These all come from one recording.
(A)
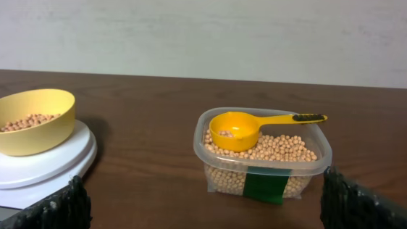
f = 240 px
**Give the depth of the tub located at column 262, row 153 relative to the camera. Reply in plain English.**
The z-distance from the camera to the tub located at column 262, row 153 is 0.289 meters.

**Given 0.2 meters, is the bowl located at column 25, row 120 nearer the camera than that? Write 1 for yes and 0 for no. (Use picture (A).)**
0

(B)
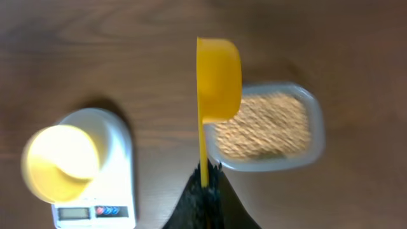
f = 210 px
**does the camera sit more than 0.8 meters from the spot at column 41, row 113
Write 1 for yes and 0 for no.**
0

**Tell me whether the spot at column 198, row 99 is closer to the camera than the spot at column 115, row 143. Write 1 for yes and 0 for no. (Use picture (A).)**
0

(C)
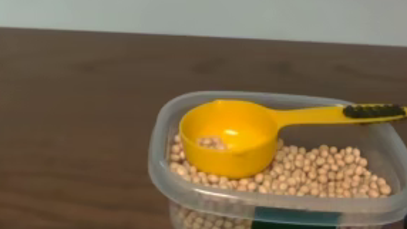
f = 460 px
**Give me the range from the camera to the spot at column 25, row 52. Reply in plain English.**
Judging by eye, the spot at column 25, row 52 is 0.546 meters from the camera.

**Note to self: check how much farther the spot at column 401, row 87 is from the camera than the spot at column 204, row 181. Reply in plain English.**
The spot at column 401, row 87 is more remote from the camera than the spot at column 204, row 181 by 0.241 meters.

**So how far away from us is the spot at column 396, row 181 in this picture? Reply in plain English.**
In camera coordinates, the spot at column 396, row 181 has a depth of 0.284 meters.

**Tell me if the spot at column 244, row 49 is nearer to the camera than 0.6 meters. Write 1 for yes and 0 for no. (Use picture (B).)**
1

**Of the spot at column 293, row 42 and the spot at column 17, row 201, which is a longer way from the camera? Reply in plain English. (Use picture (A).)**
Of the pair the spot at column 293, row 42 and the spot at column 17, row 201, the one farther out is the spot at column 293, row 42.

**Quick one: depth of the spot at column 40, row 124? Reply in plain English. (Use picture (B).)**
Relative to the camera, the spot at column 40, row 124 sits at a depth of 0.412 meters.

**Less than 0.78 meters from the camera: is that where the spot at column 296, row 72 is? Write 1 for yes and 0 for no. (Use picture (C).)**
1

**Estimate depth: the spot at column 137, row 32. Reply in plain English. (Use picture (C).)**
The distance between the lens and the spot at column 137, row 32 is 0.610 meters.

